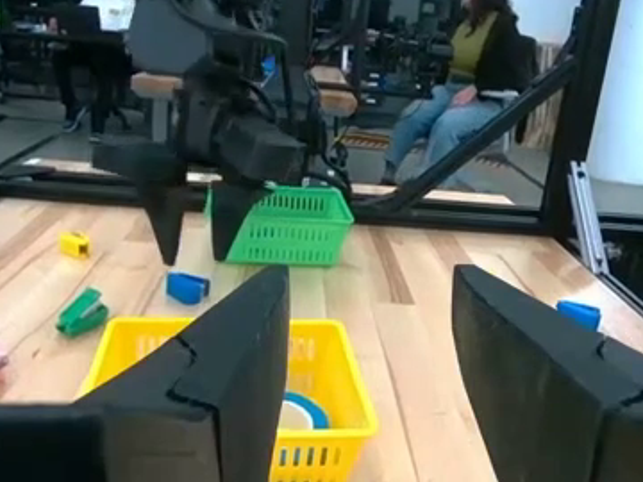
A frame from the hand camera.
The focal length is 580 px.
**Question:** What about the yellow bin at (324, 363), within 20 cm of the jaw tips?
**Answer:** no

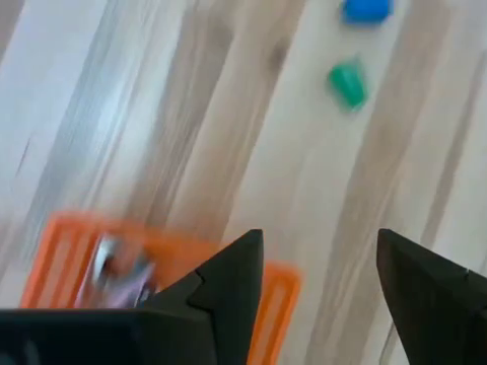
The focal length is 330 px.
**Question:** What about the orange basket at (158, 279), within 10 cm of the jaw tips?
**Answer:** no

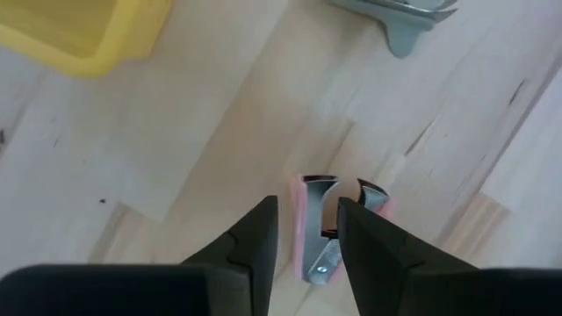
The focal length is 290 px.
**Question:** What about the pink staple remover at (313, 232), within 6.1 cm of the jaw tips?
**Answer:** yes

